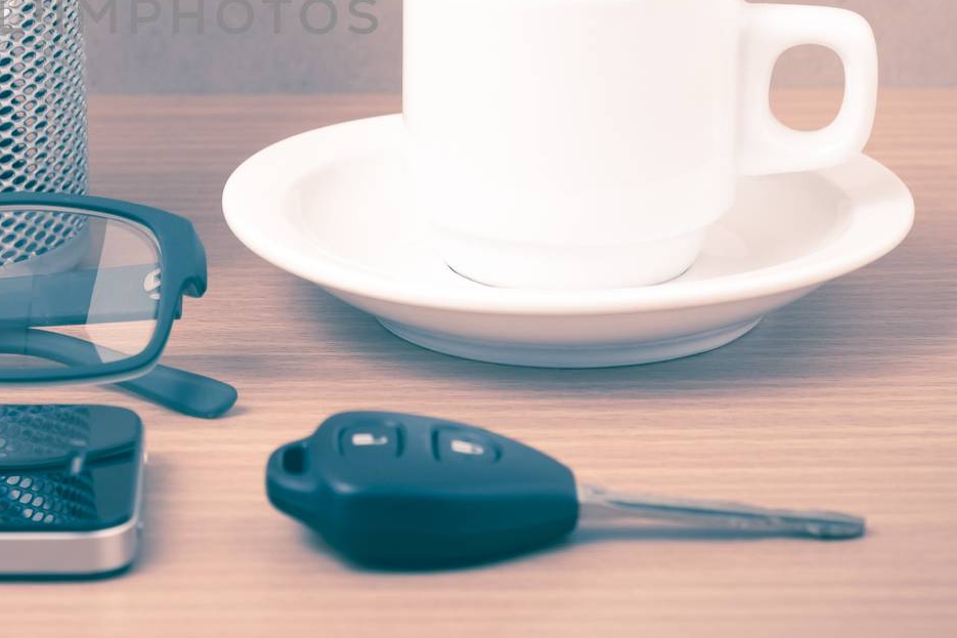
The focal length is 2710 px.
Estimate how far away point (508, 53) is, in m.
0.48
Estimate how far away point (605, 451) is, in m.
0.46
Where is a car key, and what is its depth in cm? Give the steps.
Position in the image: (473, 494)
Endpoints: (266, 474), (861, 534)
Span in the image = sqrt((861 - 266)^2 + (534 - 474)^2) = 598 px
Real span: about 9.4 cm
Depth = focal length * real span / span in the image = 2710 * 9.4 / 598 = 42.6 cm
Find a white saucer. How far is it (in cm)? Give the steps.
Position in the image: (454, 315)
Endpoints: (233, 231), (887, 252)
Span in the image = sqrt((887 - 233)^2 + (252 - 231)^2) = 654 px
Real span: about 12.0 cm
Depth = focal length * real span / span in the image = 2710 * 12.0 / 654 = 49.7 cm
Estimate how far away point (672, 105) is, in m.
0.48
